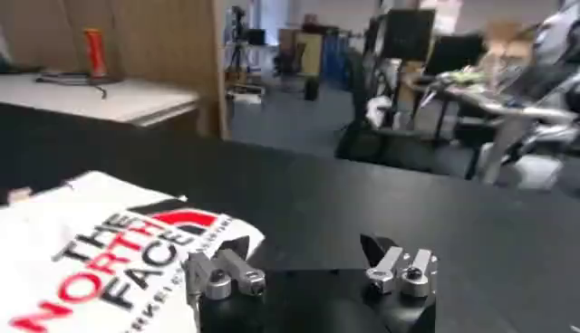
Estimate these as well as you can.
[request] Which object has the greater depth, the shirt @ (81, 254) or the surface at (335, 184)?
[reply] That would be the surface at (335, 184).
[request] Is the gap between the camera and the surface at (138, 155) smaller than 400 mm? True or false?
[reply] False.
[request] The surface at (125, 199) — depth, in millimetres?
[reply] 437 mm, roughly.
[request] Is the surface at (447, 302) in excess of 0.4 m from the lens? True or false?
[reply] False.
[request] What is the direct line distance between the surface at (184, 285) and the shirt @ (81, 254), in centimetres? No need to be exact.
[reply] Close to 13 cm.
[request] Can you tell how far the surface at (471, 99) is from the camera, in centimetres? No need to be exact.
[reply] 160 cm.
